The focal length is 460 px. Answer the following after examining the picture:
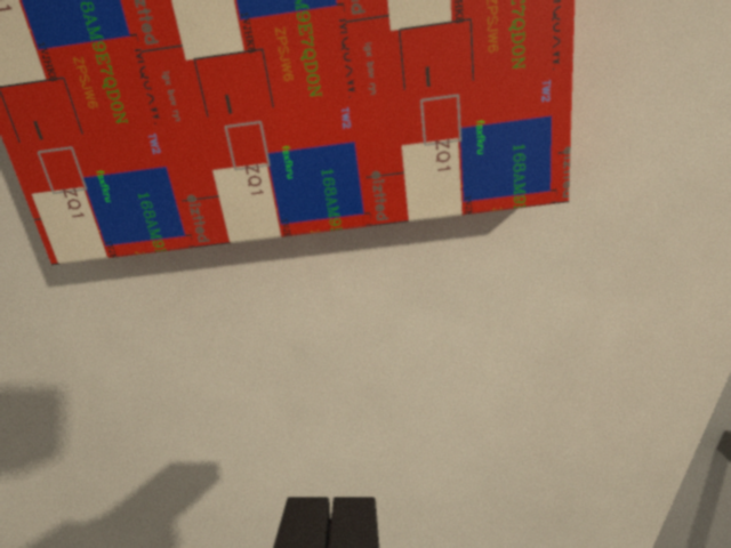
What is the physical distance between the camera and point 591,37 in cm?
14.2

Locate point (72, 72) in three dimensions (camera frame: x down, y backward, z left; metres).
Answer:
(-0.055, -0.125, 0.080)

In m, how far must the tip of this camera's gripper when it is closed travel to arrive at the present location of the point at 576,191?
0.129

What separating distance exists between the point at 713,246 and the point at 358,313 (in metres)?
0.132

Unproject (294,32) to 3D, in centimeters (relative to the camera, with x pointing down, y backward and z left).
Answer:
(-6.4, -12.1, 1.9)

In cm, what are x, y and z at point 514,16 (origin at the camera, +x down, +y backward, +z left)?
(-6.7, -12.0, -3.9)

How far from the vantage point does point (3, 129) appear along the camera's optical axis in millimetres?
131

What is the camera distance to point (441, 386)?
0.188 meters

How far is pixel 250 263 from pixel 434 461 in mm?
118

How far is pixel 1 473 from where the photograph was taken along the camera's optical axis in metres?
0.206

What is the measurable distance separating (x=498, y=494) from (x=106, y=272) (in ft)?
0.628

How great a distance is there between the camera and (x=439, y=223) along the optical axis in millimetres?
164

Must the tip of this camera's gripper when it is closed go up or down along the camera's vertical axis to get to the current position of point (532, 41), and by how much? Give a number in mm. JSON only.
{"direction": "up", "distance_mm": 117}

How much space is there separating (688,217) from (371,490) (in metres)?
0.170

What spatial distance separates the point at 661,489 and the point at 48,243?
0.264 meters

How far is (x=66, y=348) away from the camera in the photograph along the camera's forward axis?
7.22 inches

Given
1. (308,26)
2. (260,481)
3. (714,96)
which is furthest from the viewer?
(260,481)

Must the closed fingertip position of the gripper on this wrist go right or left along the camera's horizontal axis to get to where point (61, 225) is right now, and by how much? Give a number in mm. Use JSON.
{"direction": "left", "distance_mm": 86}

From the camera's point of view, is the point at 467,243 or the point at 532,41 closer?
the point at 532,41

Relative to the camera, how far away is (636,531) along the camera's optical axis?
0.216 metres

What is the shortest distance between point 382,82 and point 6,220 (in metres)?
0.144

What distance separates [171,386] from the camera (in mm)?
189

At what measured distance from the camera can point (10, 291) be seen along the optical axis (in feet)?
0.573

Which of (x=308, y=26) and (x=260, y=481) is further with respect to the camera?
(x=260, y=481)

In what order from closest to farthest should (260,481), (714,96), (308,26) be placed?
(308,26) < (714,96) < (260,481)

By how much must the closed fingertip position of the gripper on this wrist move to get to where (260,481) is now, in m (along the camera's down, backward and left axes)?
(0.039, -0.101, 0.040)
